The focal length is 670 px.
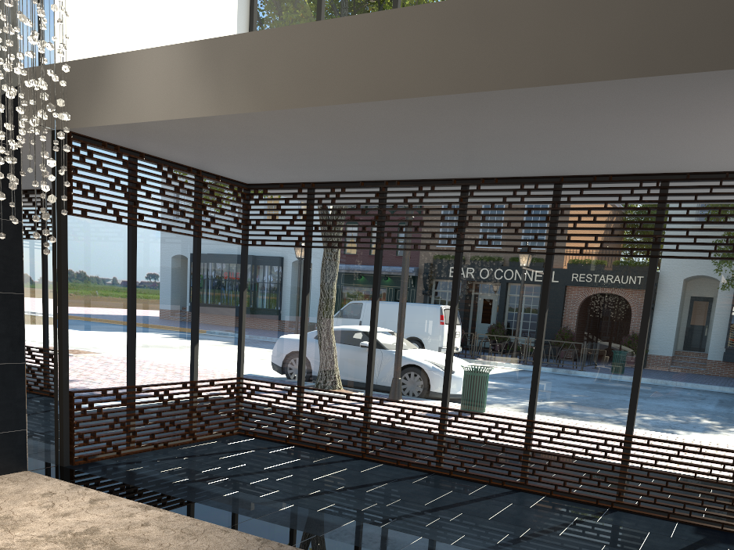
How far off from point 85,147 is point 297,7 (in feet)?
9.32

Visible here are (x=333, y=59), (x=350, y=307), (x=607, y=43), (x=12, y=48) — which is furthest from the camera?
(x=350, y=307)

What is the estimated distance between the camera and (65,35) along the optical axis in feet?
14.2

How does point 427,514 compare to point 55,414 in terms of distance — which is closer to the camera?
point 427,514

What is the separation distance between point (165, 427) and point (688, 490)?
4920mm

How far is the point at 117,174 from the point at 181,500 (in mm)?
3049

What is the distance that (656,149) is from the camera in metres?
4.97

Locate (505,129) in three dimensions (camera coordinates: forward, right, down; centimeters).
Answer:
(479, 92, -93)

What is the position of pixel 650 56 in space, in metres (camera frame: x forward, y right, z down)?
(3.63, 1.40, -1.05)

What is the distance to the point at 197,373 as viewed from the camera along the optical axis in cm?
719

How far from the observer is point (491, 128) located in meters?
4.80

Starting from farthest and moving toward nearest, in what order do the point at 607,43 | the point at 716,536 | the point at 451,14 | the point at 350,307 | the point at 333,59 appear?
1. the point at 350,307
2. the point at 716,536
3. the point at 333,59
4. the point at 451,14
5. the point at 607,43

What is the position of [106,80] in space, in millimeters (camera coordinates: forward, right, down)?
(5633, -1971, -1429)

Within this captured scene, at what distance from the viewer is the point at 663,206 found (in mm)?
5670

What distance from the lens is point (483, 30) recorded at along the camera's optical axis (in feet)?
13.4

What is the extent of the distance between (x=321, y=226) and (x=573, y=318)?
279 centimetres

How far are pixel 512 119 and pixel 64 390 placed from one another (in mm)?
4221

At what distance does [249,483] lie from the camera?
561cm

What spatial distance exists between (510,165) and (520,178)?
48 cm

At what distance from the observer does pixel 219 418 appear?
7399mm

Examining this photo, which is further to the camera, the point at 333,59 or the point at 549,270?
the point at 549,270

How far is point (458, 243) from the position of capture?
21.5 ft

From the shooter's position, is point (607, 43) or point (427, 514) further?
point (427, 514)
